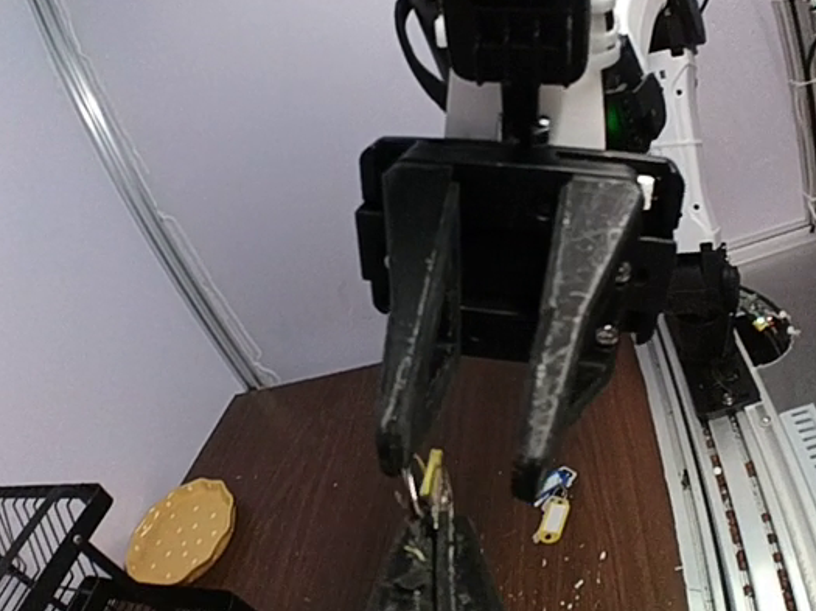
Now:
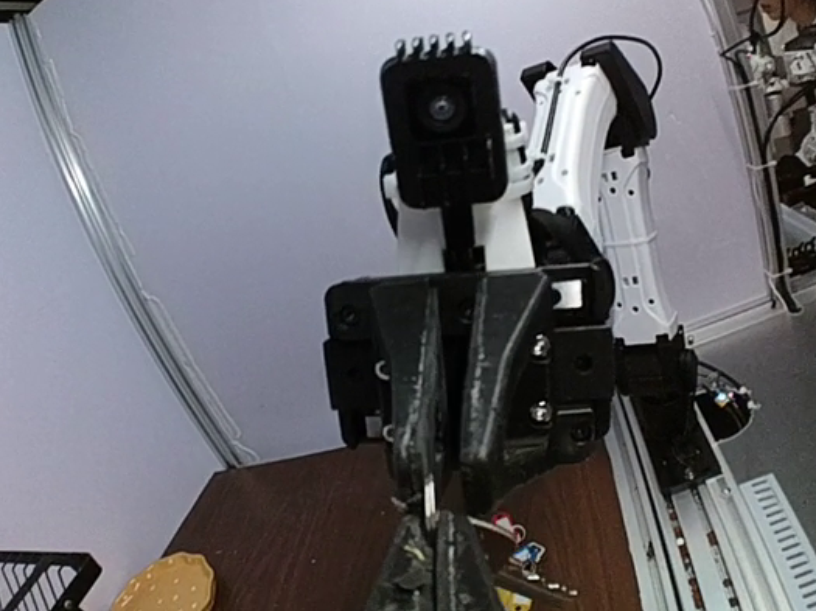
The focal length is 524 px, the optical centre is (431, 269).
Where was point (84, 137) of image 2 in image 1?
[93, 58]
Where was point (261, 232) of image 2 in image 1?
[280, 143]
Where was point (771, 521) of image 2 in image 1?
[812, 454]
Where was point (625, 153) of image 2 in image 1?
[674, 52]
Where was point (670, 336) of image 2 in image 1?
[714, 246]
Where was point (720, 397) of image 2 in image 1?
[758, 320]
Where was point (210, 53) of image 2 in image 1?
out of view
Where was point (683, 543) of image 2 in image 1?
[720, 472]
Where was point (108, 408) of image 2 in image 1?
[124, 332]
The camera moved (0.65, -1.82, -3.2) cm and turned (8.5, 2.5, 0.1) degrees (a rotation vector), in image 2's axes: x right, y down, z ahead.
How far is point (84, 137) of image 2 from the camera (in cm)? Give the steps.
In image 1: (93, 58)
Lens distortion: too large to triangulate
Depth ≈ 75.9 cm
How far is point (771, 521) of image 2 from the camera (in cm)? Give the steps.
In image 1: (812, 454)
Lens distortion: too large to triangulate
Depth ≈ 38.2 cm
